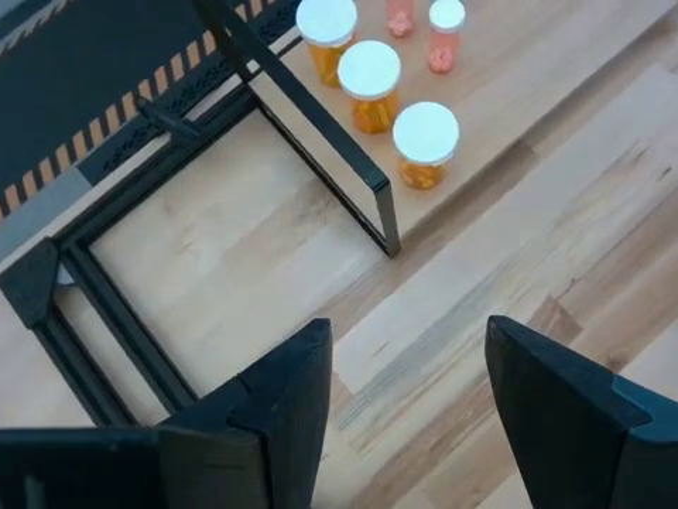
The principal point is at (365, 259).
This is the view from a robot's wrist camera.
To reach the small pale bottle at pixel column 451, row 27, what x, y, z offset in cm should be added to the fingertip position? Axes are the camera's: x right, y down, z forward. Answer: (5.3, -19.0, 22.6)
